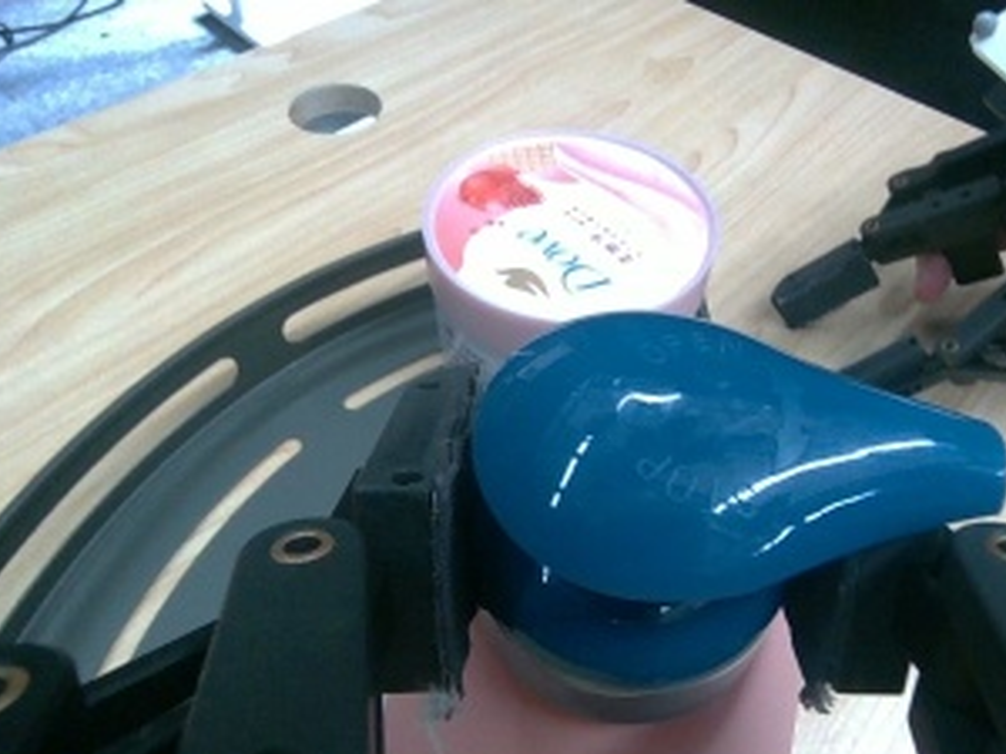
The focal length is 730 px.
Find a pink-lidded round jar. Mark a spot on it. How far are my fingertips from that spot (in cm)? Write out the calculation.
Where the fingertips would meet: at (611, 451), depth ≈ 11.4 cm
Pink-lidded round jar: at (568, 222), depth ≈ 23.5 cm
Ahead = object depth - fingertip depth = 23.5 - 11.4 = 12.1 cm
Right of the fingertips ≈ -0.4 cm
Down from the fingertips ≈ -6.6 cm
Total distance = √(ahead² + right² + down²) = √(12.1² + (-0.4)² + (-6.6)²) = 13.8 cm
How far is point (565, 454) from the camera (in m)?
0.07
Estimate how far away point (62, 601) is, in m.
0.22
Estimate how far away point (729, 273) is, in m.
0.33
